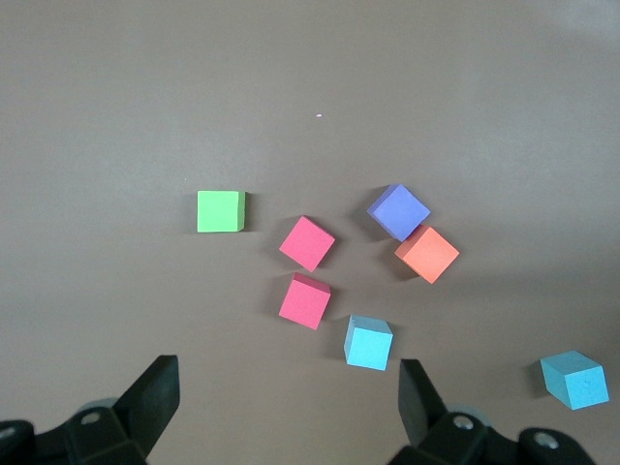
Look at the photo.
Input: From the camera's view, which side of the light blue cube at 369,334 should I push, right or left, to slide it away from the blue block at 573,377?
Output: right
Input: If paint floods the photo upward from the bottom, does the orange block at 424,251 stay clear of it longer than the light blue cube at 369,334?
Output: yes
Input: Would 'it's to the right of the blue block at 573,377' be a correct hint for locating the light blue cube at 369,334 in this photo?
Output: no
